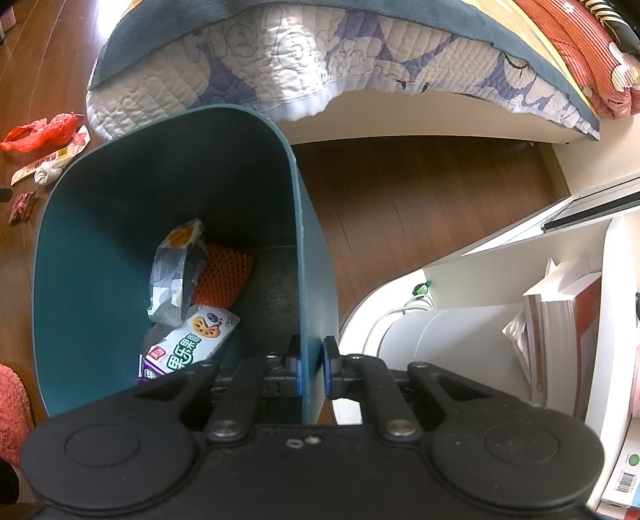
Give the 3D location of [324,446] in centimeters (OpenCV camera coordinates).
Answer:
(0.2, 3.4, 5.1)

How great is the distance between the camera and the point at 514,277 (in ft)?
1.205

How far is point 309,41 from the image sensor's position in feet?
0.459

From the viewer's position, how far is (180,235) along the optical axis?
0.902 ft

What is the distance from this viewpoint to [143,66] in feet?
0.448

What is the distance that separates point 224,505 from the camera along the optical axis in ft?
0.113

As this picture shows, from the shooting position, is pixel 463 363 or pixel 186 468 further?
pixel 463 363

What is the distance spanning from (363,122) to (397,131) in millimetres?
83

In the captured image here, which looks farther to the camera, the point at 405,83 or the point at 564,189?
the point at 564,189

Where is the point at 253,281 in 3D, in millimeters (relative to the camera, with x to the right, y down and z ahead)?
(-70, 12, 341)

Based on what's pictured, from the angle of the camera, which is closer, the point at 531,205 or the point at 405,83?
the point at 405,83

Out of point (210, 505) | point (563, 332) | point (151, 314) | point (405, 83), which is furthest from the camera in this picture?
point (151, 314)

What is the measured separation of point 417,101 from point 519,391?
0.329 m

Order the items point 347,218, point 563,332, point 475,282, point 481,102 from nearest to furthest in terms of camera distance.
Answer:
point 563,332 → point 481,102 → point 475,282 → point 347,218

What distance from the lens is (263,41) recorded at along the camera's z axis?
0.438ft

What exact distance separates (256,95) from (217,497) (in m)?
0.213

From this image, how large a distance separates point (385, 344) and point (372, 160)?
1.168ft

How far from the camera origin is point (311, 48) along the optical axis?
144 millimetres

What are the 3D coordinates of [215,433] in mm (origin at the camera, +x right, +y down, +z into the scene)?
(-20, 33, 53)

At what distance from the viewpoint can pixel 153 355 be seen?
256mm

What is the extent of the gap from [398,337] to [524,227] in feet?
1.851

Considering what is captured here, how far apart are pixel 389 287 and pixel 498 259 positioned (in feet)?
0.627

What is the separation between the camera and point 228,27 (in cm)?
13.1
